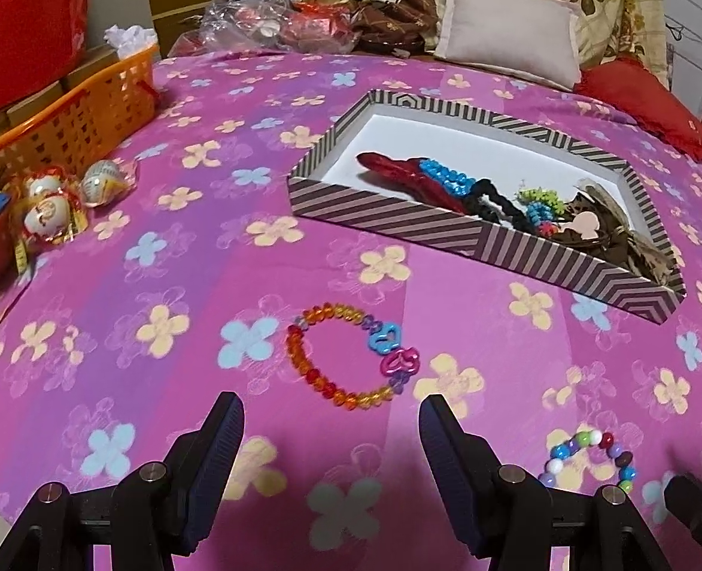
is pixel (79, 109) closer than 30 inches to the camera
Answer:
Yes.
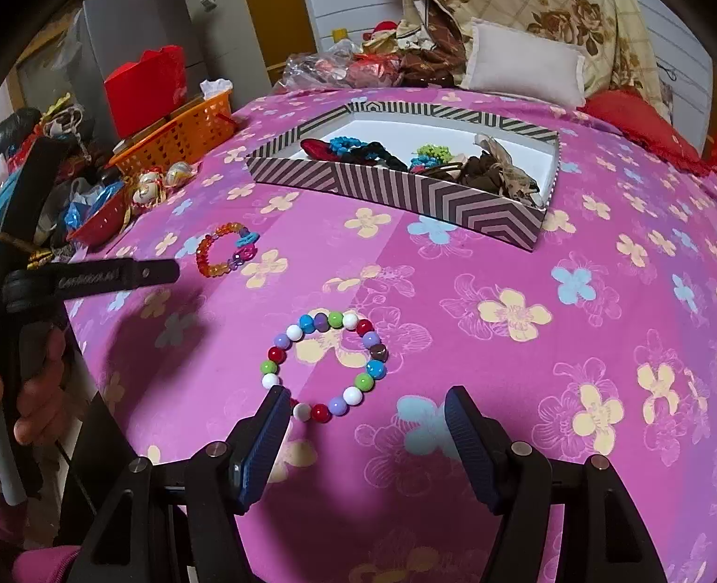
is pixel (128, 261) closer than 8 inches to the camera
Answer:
Yes.
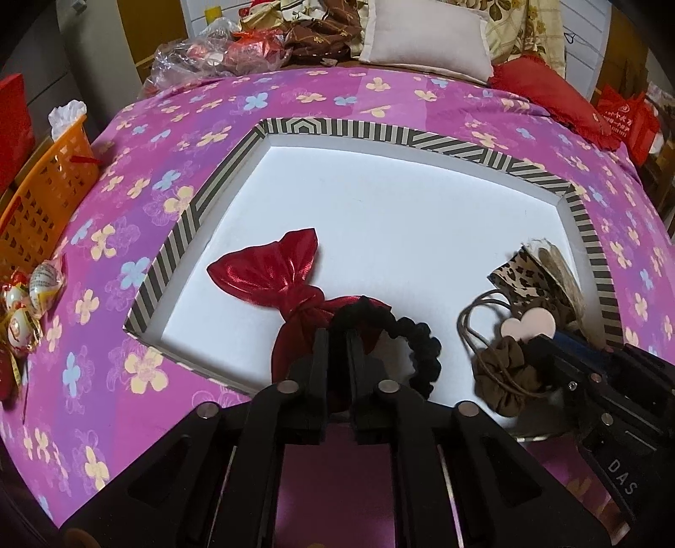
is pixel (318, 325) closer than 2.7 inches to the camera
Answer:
No.
